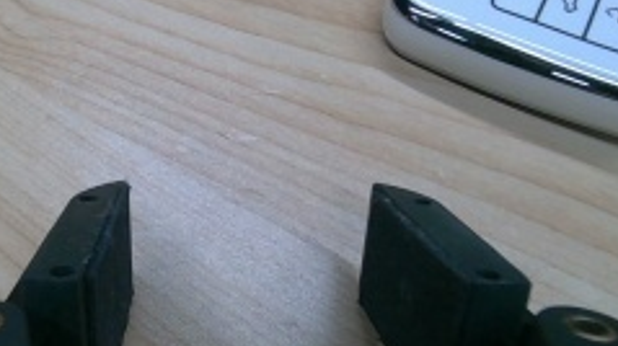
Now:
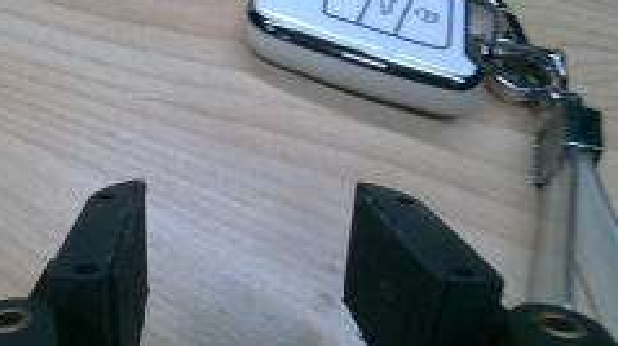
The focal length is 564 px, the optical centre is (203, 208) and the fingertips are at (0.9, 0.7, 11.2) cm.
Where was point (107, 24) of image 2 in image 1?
[212, 1]
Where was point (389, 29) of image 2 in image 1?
[575, 31]
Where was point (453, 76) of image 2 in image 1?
out of view
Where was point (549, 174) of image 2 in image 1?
out of view
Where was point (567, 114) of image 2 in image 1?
out of view
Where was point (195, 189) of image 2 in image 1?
[325, 208]
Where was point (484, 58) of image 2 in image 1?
out of view
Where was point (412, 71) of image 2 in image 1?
[601, 84]
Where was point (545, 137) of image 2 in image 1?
out of view
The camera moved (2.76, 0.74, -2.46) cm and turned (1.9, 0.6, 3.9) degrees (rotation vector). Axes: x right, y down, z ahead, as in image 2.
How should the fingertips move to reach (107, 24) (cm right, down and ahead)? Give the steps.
In image 1: (212, 1)
Lens distortion: small
With the camera's turn undone = (212, 1) rotated by (-1.9, -0.6, -3.9) degrees = (193, 22)
Shift in x = 193 - 107 = 86 px
Pixels from centre = 193 - 203 = -10 px
Depth = (focal length * move right - pixels from centre * move ahead) / shift = (564 * 2.76 - (-10) * (-2.46)) / 86 = (1556.64 - 24.6) / 86 = 1532.04 / 86 = 17.8 cm
Right of the camera = (x - centre x) * depth / focal length = (107 - 203) * 17.8 / 564 = -3.0 cm
Down from the camera = (y - centre y) * depth / focal length = (24 - 208) * 17.8 / 564 = -5.8 cm
From the fingertips = (right, down, depth) - fingertips = (-3.0, -5.8, 17.8) - (0.9, 0.7, 11.2) = (-3.9, -6.5, 6.6) cm
Would the fingertips close on that exact spot? no
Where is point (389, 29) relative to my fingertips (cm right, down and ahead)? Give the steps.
In image 1: (575, 31)
Lens distortion: small
With the camera's turn undone = (575, 31) rotated by (-1.9, -0.6, -3.9) degrees = (551, 28)
Shift in x = 551 - 389 = 162 px
Pixels from centre = 551 - 203 = 348 px
Depth = (focal length * move right - pixels from centre * move ahead) / shift = (564 * 2.76 - 348 * (-2.46)) / 162 = (1556.64 - (-856.08)) / 162 = 2412.72 / 162 = 14.9 cm
Right of the camera = (x - centre x) * depth / focal length = (389 - 203) * 14.9 / 564 = 4.9 cm
Down from the camera = (y - centre y) * depth / focal length = (29 - 208) * 14.9 / 564 = -4.7 cm
From the fingertips = (right, down, depth) - fingertips = (4.9, -4.7, 14.9) - (0.9, 0.7, 11.2) = (4.0, -5.4, 3.7) cm
Would the fingertips close on that exact spot? no
